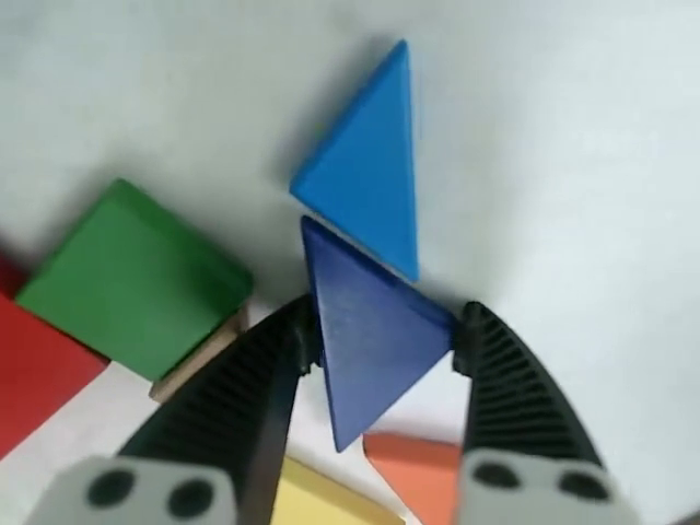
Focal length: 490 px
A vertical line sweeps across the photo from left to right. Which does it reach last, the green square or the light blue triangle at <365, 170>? the light blue triangle
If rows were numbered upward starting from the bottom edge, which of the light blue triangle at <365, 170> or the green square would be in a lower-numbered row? the green square
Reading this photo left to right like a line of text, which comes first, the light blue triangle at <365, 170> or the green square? the green square
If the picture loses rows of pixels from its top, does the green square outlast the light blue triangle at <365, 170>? yes
